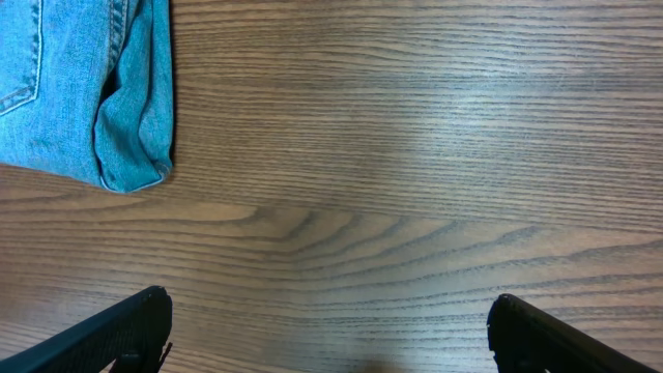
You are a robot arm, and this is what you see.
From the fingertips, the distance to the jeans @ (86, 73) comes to 0.210 m.
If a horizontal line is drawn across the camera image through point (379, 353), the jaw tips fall above it.
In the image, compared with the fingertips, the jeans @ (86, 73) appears higher.
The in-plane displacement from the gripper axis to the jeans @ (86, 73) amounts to 0.149 m left and 0.045 m up.
